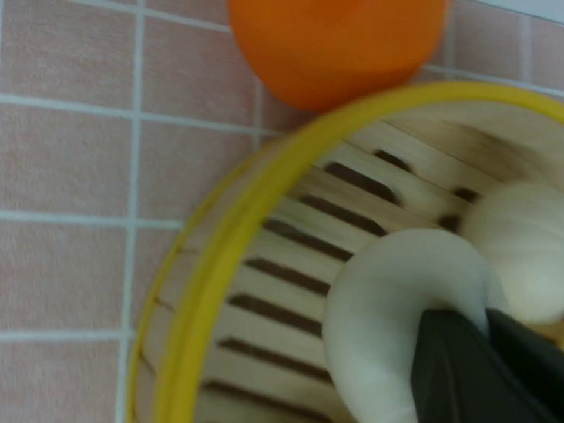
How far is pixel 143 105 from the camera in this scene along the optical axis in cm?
17.2

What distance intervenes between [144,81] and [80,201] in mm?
45

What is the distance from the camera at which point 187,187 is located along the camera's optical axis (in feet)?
0.576

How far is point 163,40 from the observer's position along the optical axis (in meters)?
0.177

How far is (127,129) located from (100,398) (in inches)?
3.32

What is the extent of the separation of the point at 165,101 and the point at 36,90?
3.9cm

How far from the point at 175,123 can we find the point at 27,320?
0.076 metres

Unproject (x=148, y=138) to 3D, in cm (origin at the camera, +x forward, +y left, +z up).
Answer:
(17.2, 4.4, 2.4)

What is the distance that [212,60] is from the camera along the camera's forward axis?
0.183 meters

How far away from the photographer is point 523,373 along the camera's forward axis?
0.094 meters

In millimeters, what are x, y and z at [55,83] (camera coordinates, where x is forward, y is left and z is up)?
(162, 70, 40)

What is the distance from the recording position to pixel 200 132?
0.179m

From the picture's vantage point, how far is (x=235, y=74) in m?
0.187

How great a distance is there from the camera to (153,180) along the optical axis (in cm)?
17.1

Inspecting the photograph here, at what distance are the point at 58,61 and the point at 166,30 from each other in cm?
3.7

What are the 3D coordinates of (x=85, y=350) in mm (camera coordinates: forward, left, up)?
(158, 60, -42)

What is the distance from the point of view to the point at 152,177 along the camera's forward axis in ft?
0.561

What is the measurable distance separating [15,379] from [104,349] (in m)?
0.026
